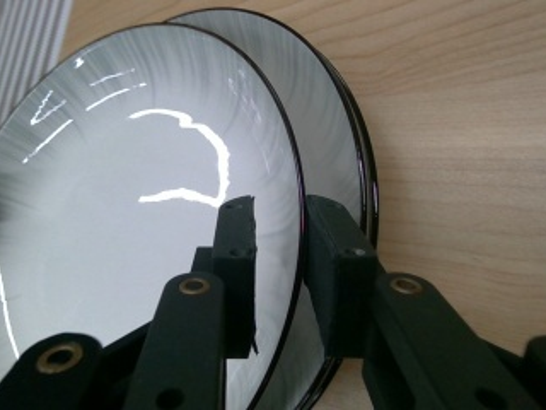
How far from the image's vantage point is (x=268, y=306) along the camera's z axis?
0.386 ft

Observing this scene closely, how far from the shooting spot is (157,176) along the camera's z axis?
0.581ft

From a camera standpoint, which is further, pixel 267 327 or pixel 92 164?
pixel 92 164

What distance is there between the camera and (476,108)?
12.9 centimetres

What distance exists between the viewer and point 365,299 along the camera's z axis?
0.074 meters

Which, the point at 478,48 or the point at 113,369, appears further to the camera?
the point at 478,48

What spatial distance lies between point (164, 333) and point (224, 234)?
28 mm

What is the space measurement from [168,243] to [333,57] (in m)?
0.111

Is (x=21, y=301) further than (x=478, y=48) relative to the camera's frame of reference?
Yes

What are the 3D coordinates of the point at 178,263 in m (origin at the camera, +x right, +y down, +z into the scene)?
(-0.043, 0.027, 0.166)

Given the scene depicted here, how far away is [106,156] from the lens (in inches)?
7.50

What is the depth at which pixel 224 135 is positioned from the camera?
0.159 meters

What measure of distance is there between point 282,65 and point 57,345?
10.5 cm

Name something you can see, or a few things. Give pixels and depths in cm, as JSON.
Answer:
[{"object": "top plate", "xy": [101, 214], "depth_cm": 18.9}]

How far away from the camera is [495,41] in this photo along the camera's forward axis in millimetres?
131

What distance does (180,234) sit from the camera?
0.168 m

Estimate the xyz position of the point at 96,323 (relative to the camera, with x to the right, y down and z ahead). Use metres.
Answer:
(-0.088, 0.059, 0.179)

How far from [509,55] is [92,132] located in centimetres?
18.5
